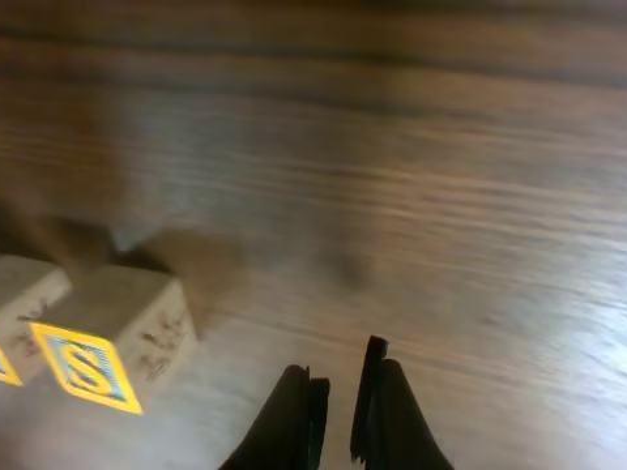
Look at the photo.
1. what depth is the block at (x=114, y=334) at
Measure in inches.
Roughly 5 inches from the viewpoint.
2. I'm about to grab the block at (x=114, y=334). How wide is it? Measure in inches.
The block at (x=114, y=334): about 2 inches.
